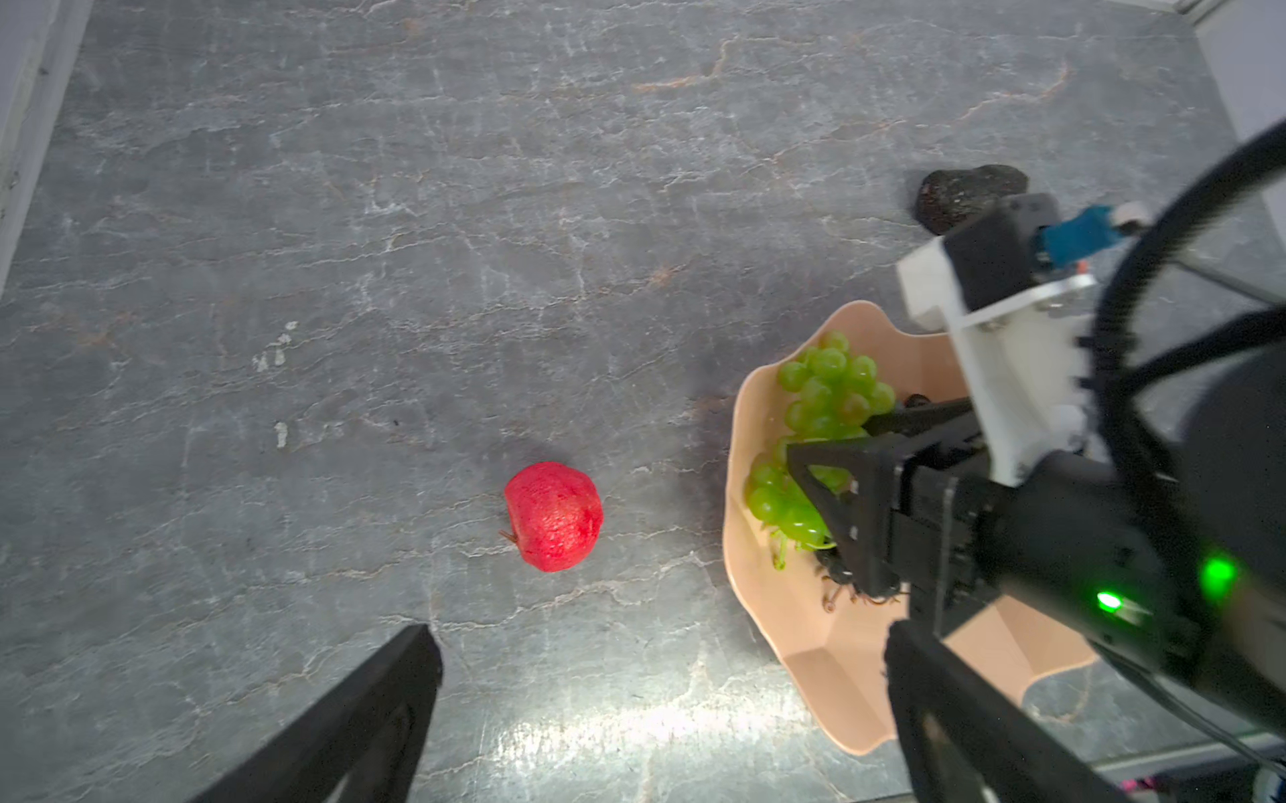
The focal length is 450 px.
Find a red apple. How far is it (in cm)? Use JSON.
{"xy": [554, 516], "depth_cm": 24.4}
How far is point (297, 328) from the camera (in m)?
0.302
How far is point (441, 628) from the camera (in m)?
0.274
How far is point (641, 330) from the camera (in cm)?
34.0
